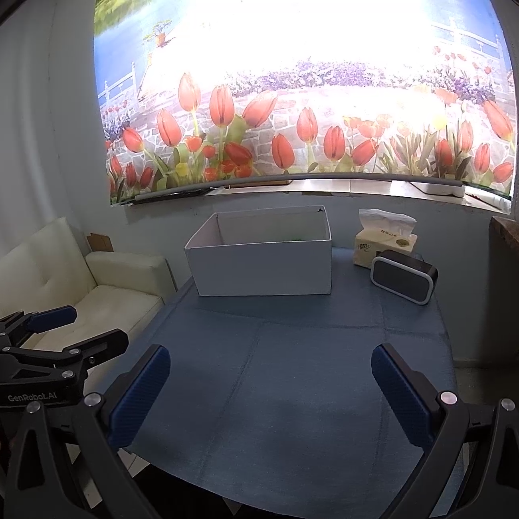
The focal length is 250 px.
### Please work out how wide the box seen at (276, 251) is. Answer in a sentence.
My estimate is 27.8 cm.

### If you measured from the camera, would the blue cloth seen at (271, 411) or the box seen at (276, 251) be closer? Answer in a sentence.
Pretty sure it's the blue cloth.

